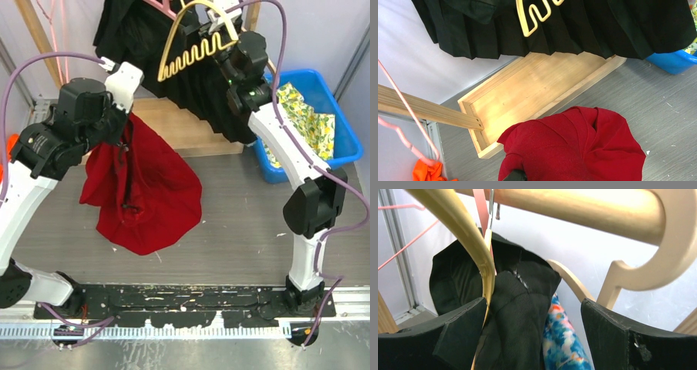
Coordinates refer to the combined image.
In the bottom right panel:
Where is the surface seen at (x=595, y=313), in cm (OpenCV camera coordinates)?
(4.2, 2.2, 11.4)

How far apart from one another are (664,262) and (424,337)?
0.416ft

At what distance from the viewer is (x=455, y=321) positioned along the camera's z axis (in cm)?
9.3

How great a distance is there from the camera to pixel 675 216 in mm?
84

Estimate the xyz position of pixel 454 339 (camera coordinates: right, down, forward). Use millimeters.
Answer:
(-46, 33, 92)

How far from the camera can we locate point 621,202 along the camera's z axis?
0.308 feet

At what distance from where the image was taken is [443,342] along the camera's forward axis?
0.081 meters

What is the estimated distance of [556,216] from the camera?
11.3 cm

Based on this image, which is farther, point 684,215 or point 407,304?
point 407,304

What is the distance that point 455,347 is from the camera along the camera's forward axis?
0.304 ft

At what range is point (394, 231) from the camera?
0.571 metres

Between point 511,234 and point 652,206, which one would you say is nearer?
point 652,206

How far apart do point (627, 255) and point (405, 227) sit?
28.04 inches

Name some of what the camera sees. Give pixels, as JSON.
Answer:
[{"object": "black garment", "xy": [517, 310]}]

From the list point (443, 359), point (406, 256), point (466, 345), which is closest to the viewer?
point (443, 359)

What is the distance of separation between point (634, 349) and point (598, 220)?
76 millimetres

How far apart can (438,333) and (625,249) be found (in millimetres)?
340

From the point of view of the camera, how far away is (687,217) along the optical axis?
0.081 metres
